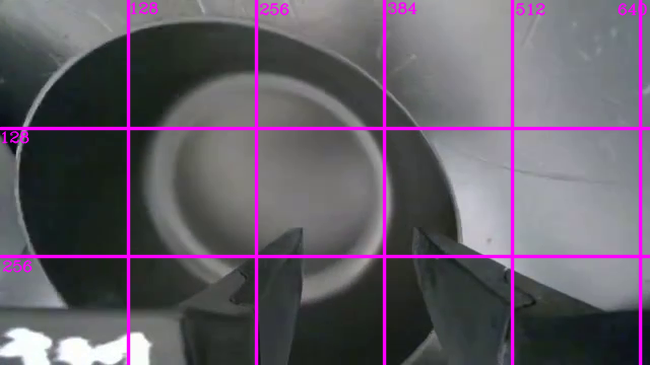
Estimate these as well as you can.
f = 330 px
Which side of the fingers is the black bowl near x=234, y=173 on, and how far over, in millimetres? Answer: 59 to the left
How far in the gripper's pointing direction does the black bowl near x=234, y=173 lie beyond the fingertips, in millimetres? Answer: 69
